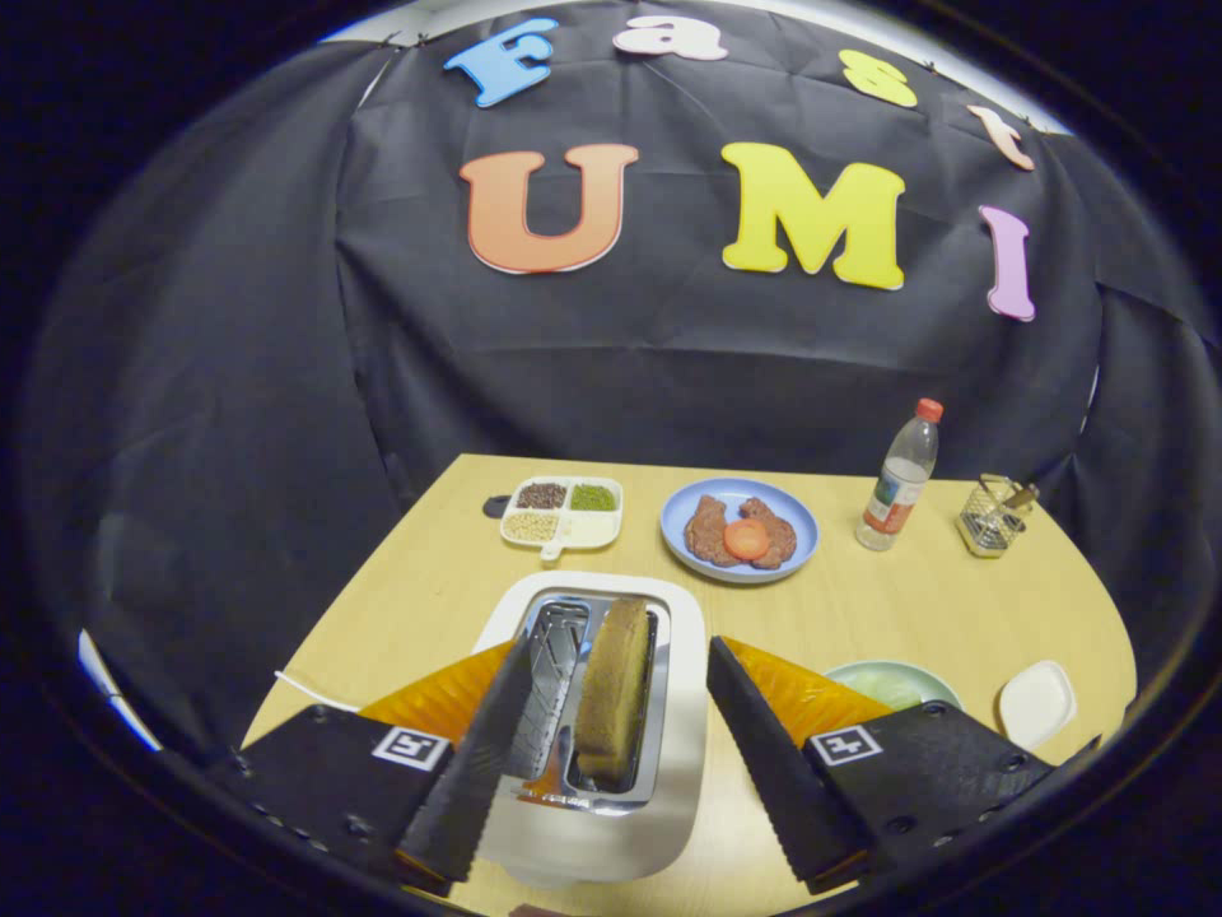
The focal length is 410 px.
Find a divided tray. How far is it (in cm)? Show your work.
Position in the image: (563, 512)
Opposite edges: (502, 518), (621, 518)
Size in pixels = 621 - 502 = 119 px
Actual size ≈ 15.7 cm
Distance = focal length × actual size / size in pixels = 410 × 15.7 / 119 = 54.1 cm
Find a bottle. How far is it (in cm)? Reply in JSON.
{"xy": [900, 475], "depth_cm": 42.1}
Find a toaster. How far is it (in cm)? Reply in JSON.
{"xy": [679, 713], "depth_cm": 14.8}
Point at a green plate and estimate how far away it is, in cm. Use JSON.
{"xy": [892, 685], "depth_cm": 26.2}
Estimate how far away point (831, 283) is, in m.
0.611
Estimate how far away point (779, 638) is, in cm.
36.1
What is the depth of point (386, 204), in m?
0.523
